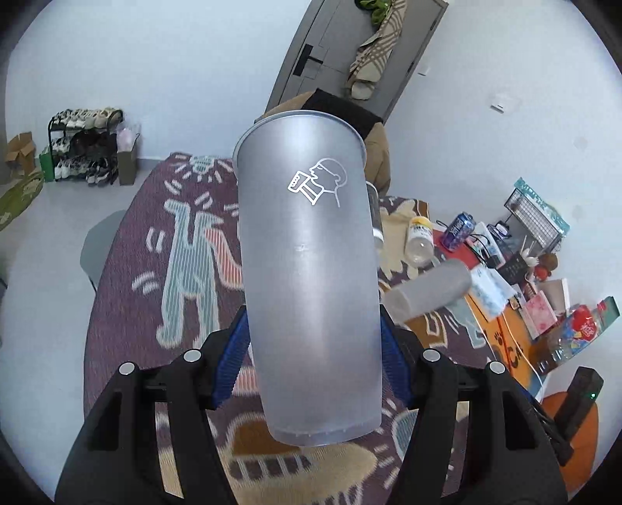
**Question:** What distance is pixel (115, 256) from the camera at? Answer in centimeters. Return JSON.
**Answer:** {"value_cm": 21.8}

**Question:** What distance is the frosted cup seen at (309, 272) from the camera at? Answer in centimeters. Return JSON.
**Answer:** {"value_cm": 9.4}

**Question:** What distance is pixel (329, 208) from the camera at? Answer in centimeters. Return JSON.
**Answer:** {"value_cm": 10.0}

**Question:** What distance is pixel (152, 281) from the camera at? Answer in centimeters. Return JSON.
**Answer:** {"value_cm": 23.7}

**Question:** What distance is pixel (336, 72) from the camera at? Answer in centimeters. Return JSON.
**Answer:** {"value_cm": 129.4}

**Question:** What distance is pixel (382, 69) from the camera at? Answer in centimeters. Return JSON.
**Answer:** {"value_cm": 118.9}

